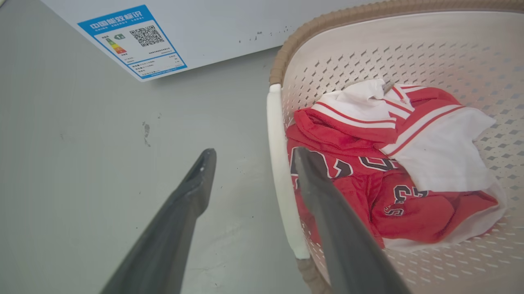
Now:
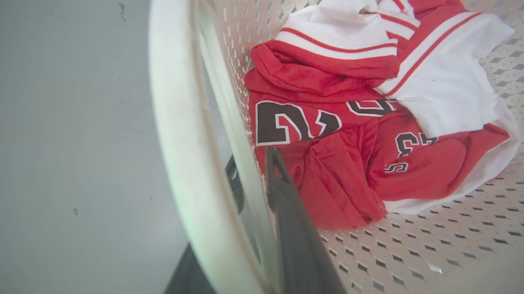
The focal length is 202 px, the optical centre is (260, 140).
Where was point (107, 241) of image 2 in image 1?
out of view
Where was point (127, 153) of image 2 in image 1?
out of view
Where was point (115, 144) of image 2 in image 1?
out of view
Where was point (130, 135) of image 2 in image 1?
out of view
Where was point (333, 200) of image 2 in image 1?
out of view
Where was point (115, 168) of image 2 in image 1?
out of view
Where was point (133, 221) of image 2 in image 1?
out of view
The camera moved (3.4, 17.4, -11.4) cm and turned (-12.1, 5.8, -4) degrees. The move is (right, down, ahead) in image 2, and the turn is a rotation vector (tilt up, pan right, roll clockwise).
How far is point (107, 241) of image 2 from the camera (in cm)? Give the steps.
Match in image 1: out of view, so can't triangulate
Depth ≈ 23.4 cm
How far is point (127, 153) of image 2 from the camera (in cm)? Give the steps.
Match in image 1: out of view, so can't triangulate
Depth ≈ 23.5 cm
